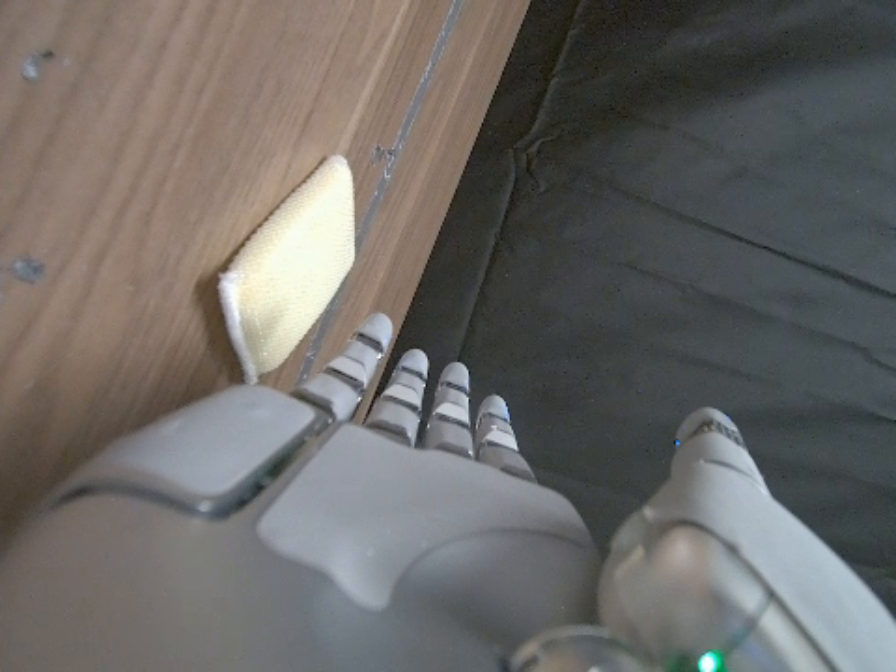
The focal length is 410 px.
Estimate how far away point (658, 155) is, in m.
0.601
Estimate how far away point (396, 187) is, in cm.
36.1
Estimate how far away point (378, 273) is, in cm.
39.8
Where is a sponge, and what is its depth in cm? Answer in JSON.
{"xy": [290, 288], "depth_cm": 21.1}
